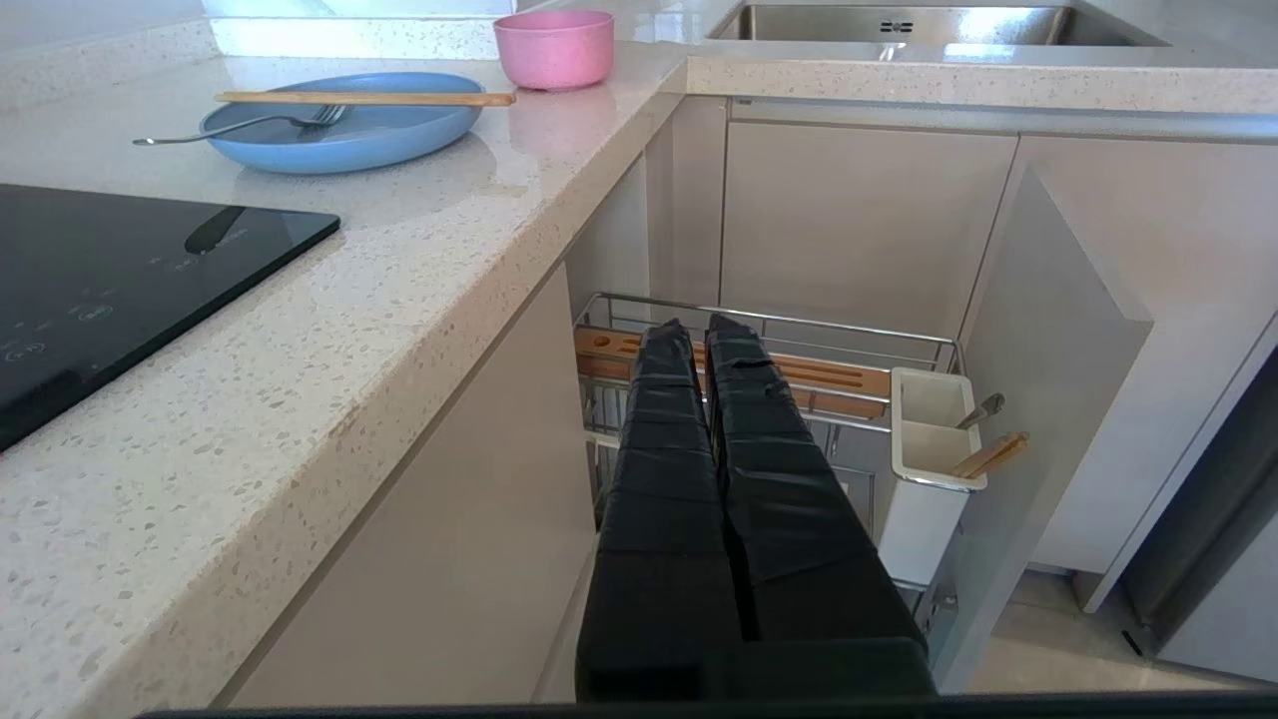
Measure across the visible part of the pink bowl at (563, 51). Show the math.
Physical size ≈ 10.8 cm
Opposite edges: (498, 51), (614, 51)
Size in the image = 614 - 498 = 116 px
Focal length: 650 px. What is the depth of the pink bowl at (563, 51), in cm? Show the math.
Depth = focal length · physical size / size in the image = 650 · 10.8 / 116 = 60.5 cm
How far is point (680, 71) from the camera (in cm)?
68.5
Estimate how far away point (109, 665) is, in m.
0.159
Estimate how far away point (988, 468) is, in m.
0.548
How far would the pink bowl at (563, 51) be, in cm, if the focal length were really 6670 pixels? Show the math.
Depth = focal length · physical size / size in the image = 6670 · 10.8 / 116 = 621.0 cm
